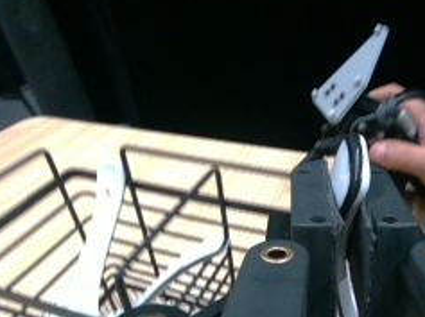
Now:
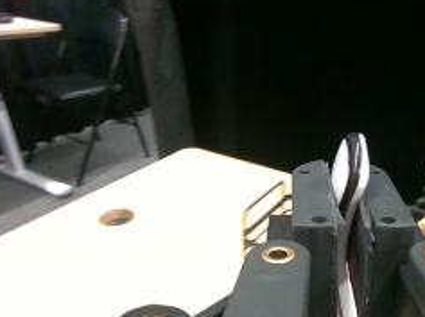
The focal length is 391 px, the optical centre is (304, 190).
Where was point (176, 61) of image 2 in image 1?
[42, 13]
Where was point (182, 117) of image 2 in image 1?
[66, 82]
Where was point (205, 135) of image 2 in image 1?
[105, 103]
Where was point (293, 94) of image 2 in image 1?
[189, 38]
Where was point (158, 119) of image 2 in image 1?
[36, 87]
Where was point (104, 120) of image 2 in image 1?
out of view
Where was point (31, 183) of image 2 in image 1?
out of view
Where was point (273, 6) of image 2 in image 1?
out of view
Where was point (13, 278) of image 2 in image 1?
out of view
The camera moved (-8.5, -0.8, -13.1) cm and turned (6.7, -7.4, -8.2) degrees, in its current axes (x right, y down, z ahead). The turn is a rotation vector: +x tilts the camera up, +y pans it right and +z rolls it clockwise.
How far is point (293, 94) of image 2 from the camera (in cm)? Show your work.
Same point in image 1: (189, 38)
Lens distortion: small
With the camera's turn undone = (189, 38) rotated by (-6.7, 7.4, 8.2) degrees = (263, 81)
Disparity in x = 263 - 293 = -30 px
Pixels from centre = 263 - 304 = -41 px
Depth = (focal length × move right - pixels from centre × move ahead) / disparity = (391 × (-8.5) - (-41) × (-13.1)) / (-30) = (-3323.5 - 537.1) / (-30) = -3860.6 / (-30) = 128.7 cm
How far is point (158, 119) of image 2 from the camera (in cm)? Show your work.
Same point in image 1: (36, 87)
Lens distortion: small
With the camera's turn undone = (36, 87) rotated by (-6.7, 7.4, 8.2) degrees = (122, 110)
Disparity in x = 122 - 158 = -36 px
Pixels from centre = 122 - 304 = -182 px
Depth = (focal length × move right - pixels from centre × move ahead) / disparity = (391 × (-8.5) - (-182) × (-13.1)) / (-36) = (-3323.5 - 2384.2) / (-36) = -5707.7 / (-36) = 158.5 cm
